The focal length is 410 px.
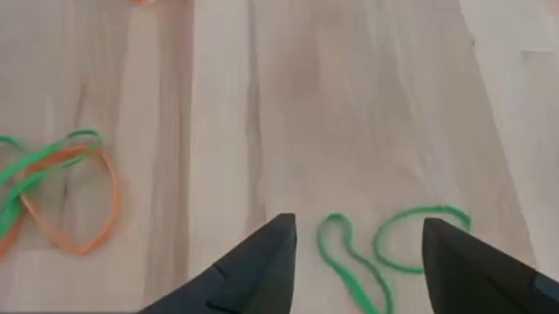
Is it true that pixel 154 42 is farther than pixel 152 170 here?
Yes

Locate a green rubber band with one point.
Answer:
(353,266)

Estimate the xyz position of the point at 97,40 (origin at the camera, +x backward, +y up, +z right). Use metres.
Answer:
(-0.308, 0.083, -0.128)

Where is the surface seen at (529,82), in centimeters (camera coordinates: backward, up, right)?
(-33.0, 6.5, 21.5)

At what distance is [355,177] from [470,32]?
0.18 metres

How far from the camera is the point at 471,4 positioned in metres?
0.36

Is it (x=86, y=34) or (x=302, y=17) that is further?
(x=302, y=17)

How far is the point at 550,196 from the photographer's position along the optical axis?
287 mm

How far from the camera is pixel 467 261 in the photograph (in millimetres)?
76

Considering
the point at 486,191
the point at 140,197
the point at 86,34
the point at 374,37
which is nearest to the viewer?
the point at 140,197

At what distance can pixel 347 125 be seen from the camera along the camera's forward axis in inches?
11.69

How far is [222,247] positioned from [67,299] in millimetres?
87

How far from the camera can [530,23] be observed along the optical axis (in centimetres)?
35.8

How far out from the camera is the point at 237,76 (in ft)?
1.00

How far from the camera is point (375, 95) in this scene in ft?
1.02

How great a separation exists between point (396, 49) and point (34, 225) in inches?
11.09

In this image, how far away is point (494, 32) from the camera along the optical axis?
0.35 m

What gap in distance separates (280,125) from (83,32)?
0.16 metres
